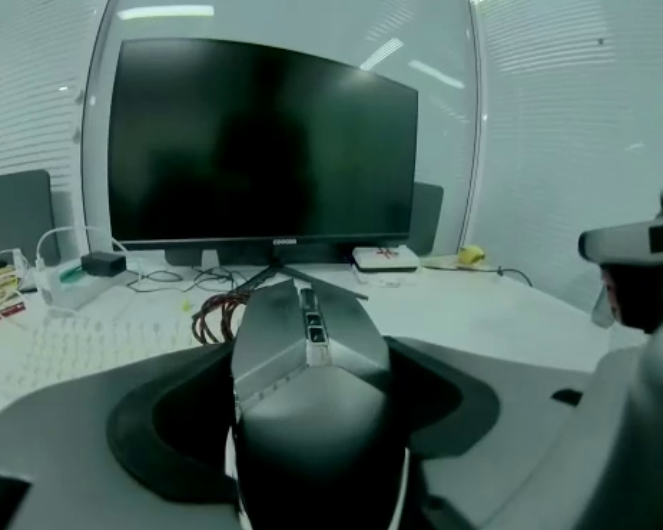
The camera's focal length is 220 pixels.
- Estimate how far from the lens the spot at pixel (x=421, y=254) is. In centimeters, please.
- It's about 71.7 cm away.
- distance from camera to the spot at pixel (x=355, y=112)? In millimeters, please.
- Looks like 361 mm.
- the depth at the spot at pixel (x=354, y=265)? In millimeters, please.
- Maybe 529 mm.
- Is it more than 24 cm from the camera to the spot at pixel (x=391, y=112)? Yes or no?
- Yes.
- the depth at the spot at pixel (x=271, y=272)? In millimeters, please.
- 463 mm.
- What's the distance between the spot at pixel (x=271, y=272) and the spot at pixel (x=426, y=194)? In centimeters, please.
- 51.7 cm
